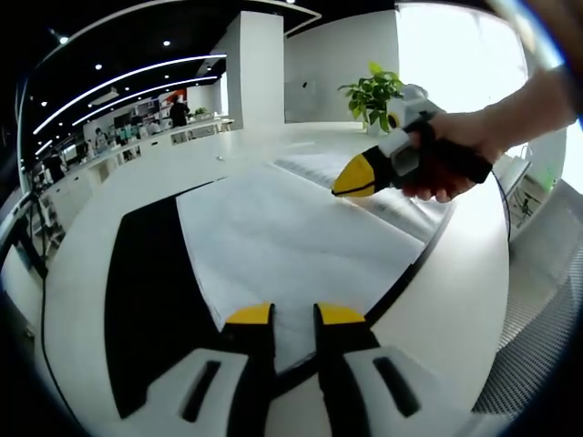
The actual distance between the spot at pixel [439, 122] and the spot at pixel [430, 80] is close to 2462 millimetres.
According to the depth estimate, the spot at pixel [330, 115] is 2765 millimetres from the camera.
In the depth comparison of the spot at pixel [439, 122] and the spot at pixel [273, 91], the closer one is the spot at pixel [439, 122].
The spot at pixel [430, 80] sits 1378 millimetres from the camera.
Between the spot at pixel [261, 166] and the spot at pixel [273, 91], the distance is 2854 millimetres.
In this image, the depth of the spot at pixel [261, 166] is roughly 342 millimetres.
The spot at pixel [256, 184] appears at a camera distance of 283 millimetres.
